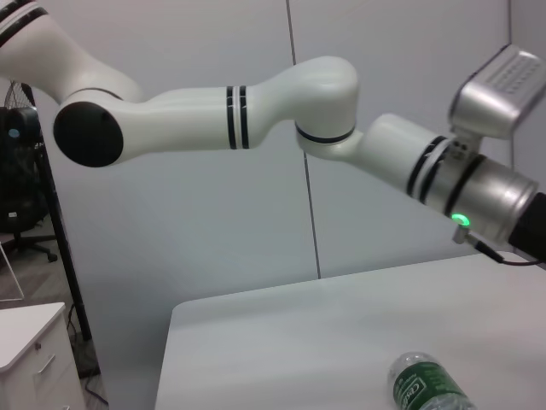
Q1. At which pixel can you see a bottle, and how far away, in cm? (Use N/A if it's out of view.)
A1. column 426, row 389, 46.0 cm

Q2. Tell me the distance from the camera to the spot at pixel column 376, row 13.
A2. 80.0 cm.

